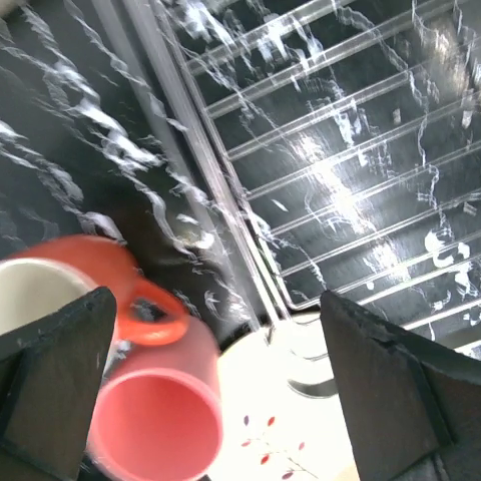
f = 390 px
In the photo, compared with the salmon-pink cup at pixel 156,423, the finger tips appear higher.
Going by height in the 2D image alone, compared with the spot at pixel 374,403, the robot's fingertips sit higher.
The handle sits 8.8cm from the gripper's fingertips.
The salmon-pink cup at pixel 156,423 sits 15.9cm from the gripper's fingertips.
